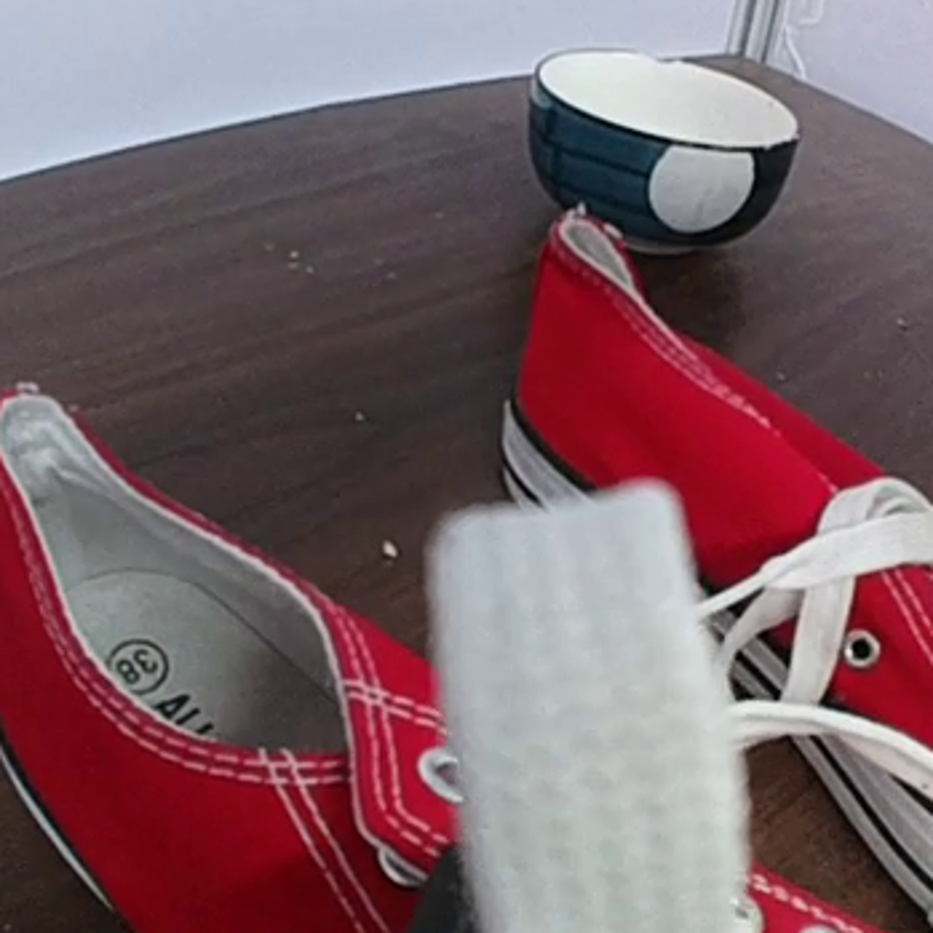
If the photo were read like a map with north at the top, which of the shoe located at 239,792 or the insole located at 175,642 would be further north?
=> the insole
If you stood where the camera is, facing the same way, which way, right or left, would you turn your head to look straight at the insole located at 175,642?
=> left
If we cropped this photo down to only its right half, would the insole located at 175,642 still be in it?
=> no
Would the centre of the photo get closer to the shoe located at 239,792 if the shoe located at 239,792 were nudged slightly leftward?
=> no
